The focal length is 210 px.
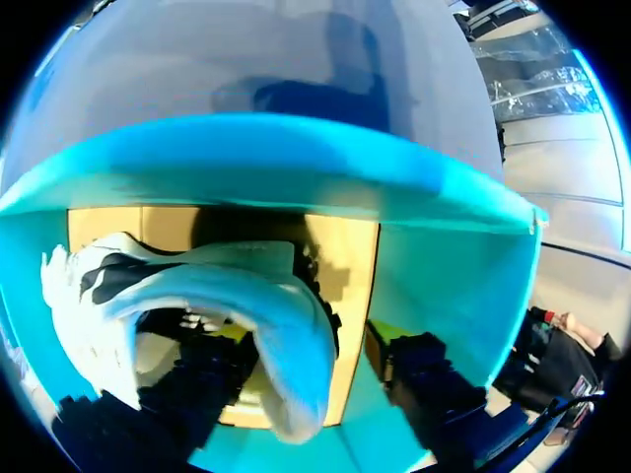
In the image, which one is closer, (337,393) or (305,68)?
(305,68)

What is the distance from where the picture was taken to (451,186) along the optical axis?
0.04m

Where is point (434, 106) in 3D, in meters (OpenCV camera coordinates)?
(0.141, -0.157, 0.176)

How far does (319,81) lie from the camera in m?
0.15

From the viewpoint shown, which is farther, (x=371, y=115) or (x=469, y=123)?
(x=469, y=123)

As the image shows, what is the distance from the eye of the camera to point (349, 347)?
0.19 metres

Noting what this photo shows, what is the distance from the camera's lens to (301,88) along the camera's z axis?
151mm

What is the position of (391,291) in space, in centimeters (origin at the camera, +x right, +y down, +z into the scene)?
(5.9, 3.8, 14.9)

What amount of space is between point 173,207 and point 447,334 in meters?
0.21

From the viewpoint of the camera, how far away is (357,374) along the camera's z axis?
0.19m

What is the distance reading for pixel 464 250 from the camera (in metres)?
0.08

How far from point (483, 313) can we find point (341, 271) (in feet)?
0.40

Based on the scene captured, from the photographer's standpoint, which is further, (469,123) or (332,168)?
(469,123)

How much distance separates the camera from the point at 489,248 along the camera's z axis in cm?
6.7

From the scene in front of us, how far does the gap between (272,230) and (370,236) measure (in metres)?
0.08

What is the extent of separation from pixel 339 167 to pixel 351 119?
0.16 m

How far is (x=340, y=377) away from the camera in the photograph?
7.67 inches

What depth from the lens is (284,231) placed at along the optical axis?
0.16 meters

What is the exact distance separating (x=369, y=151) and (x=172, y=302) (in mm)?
94

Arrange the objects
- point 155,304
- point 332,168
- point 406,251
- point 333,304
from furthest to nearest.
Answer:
point 333,304 > point 406,251 > point 155,304 > point 332,168

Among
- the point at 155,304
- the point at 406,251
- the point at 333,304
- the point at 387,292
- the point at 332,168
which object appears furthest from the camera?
the point at 333,304

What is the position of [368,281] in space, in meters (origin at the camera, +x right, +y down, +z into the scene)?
(0.049, 0.036, 0.181)

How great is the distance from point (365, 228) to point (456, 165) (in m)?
0.14
